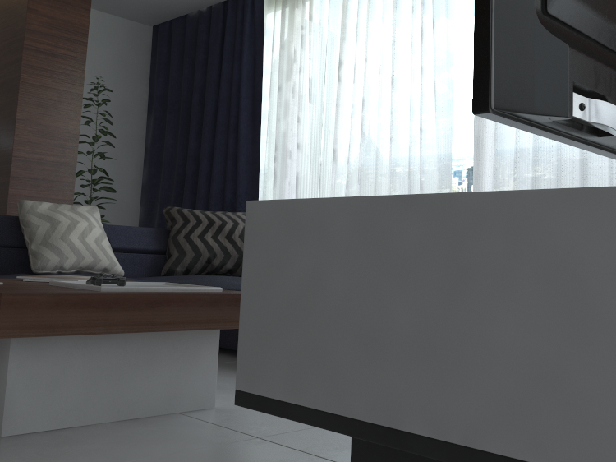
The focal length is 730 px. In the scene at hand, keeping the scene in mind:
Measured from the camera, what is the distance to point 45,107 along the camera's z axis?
4898 mm

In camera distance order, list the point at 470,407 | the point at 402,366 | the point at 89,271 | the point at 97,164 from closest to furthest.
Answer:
the point at 470,407, the point at 402,366, the point at 89,271, the point at 97,164

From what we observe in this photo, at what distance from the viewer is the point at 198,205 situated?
5918 millimetres

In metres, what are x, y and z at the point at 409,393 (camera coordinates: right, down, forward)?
(0.08, 0.13, 0.59)

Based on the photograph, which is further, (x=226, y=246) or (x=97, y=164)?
(x=97, y=164)

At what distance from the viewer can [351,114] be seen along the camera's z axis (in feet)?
16.1

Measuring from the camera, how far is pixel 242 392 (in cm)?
73

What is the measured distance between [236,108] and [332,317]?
17.2 feet

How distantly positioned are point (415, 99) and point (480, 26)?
3972mm

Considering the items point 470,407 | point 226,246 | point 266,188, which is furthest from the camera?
point 266,188

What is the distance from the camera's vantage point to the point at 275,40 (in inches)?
219

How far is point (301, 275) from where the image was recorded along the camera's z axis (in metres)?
0.68

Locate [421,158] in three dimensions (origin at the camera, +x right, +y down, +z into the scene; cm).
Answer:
(70, -45, 444)

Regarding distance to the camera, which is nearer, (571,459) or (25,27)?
(571,459)

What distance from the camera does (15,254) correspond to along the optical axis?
3.77 meters

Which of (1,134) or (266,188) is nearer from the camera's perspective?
(1,134)

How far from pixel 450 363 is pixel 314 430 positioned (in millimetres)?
1496

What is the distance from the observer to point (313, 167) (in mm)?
5168

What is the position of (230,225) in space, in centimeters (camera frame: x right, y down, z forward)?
(-48, -4, 447)

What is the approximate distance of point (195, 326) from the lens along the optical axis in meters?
2.04

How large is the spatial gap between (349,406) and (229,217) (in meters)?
3.95

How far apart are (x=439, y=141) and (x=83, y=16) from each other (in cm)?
269

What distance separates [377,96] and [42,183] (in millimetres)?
2332
